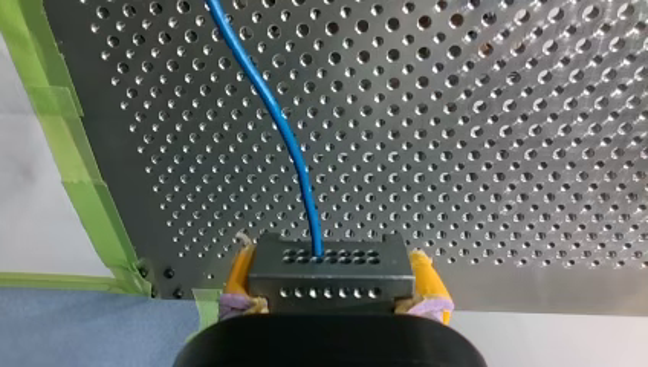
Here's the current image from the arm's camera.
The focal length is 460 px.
1. Pixel <411, 120>: less than 200 mm from camera?
(1) No (2) Yes
(1) No
2. Tell me the distance from the camera to pixel <262, 188>.
(1) 119 mm (2) 178 mm (3) 397 mm (4) 265 mm
(3) 397 mm
3. What depth does the camera see pixel <465, 80> at?
(1) 318 mm (2) 177 mm
(1) 318 mm
4. Which is closer to the camera if you compare pixel <185, 237> and pixel <222, 97>?
(1) pixel <222, 97> (2) pixel <185, 237>
(1) pixel <222, 97>
5. Depth to pixel <190, 205>, please.
(1) 1347 mm (2) 418 mm (3) 912 mm (4) 618 mm
(2) 418 mm
